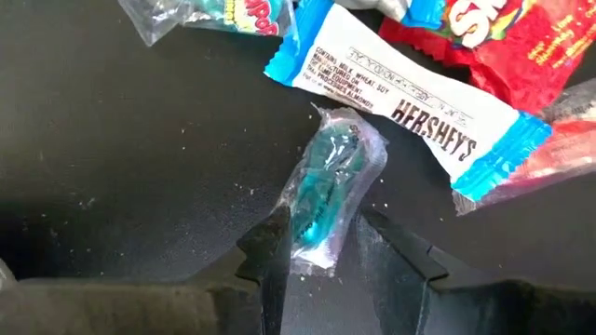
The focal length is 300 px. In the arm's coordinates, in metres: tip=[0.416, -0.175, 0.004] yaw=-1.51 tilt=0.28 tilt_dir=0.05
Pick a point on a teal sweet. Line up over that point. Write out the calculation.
Teal sweet: at (326, 186)
Where the gripper would land: (327, 220)
Error right in the image: about 0.000 m
Error up in the image: about 0.013 m
Image right, in the arm's axes = (cos(yaw), sin(yaw)) = (cos(-1.51), sin(-1.51)) = (0.061, -0.998)
Image up, in the arm's axes = (-sin(yaw), cos(yaw)) = (0.998, 0.061)
Move = error right * image right + error up * image up = 0.000 * (0.061, -0.998) + 0.013 * (0.998, 0.061) = (0.013, 0.001) m
Target = tip + move = (0.416, -0.175) + (0.013, 0.001) = (0.429, -0.174) m
Length of the move = sqrt(0.013^2 + 0.001^2) = 0.013 m
Lined up to begin with (within 0.02 m)? 0.013 < 0.02, so yes
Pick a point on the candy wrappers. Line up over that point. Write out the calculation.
Candy wrappers: at (410, 106)
Where the gripper would land: (327, 220)
Error right in the image: about 0.025 m
Error up in the image: about 0.040 m
Image right, in the arm's axes = (cos(yaw), sin(yaw)) = (cos(-1.51), sin(-1.51)) = (0.061, -0.998)
Image up, in the arm's axes = (-sin(yaw), cos(yaw)) = (0.998, 0.061)
Move = error right * image right + error up * image up = 0.025 * (0.061, -0.998) + 0.040 * (0.998, 0.061) = (0.041, -0.023) m
Target = tip + move = (0.416, -0.175) + (0.041, -0.023) = (0.457, -0.198) m
Length of the move = sqrt(0.041^2 + (-0.023)^2) = 0.047 m
Lined up to begin with (within 0.02 m)? 0.047 >= 0.02, so no
